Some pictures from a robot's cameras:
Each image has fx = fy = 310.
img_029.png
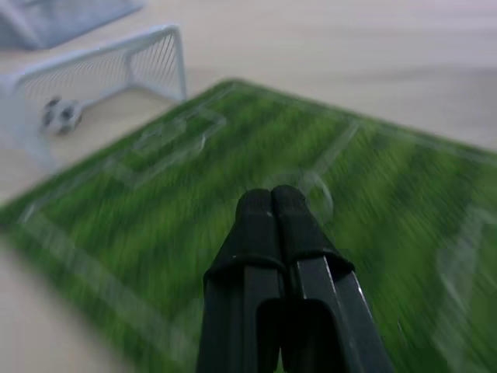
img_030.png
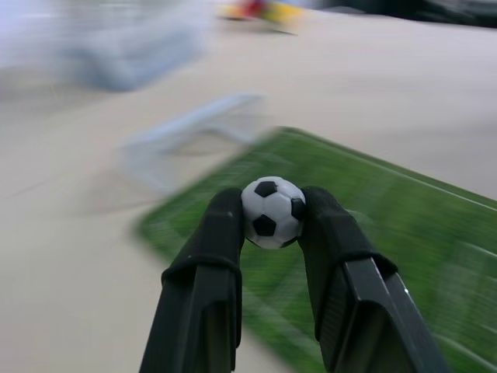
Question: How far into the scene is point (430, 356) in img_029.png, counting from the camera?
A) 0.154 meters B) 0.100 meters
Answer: B

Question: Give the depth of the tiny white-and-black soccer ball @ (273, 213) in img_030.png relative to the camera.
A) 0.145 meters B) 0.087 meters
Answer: B

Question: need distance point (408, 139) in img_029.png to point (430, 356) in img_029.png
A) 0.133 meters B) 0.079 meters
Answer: A

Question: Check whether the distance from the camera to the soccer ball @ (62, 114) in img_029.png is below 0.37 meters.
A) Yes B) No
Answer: A

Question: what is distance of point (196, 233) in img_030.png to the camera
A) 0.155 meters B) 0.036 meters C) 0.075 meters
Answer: C

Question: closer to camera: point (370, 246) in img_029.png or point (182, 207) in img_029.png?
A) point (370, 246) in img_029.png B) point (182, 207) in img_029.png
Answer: A

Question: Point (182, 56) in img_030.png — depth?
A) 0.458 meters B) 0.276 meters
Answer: A

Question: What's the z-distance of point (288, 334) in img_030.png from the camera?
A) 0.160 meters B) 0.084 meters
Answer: A

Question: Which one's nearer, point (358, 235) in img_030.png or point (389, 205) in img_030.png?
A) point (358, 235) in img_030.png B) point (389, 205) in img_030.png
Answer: A

